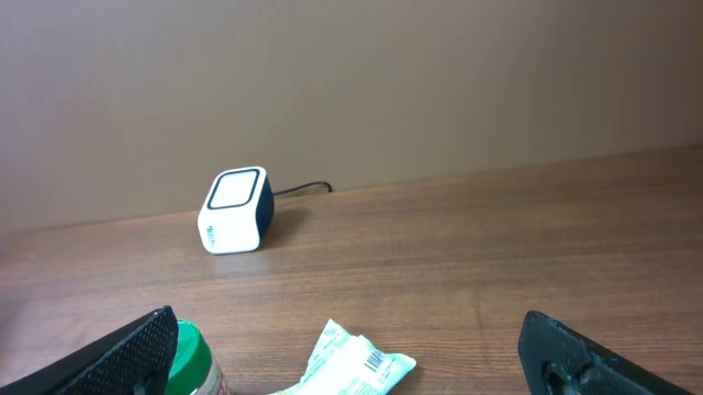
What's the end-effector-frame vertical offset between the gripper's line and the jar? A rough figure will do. About 0.13 m down.
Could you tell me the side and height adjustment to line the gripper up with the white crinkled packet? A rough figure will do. 0.00 m right and 0.16 m down, then it's aligned.
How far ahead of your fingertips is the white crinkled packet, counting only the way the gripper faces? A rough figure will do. About 0.12 m, forward only.
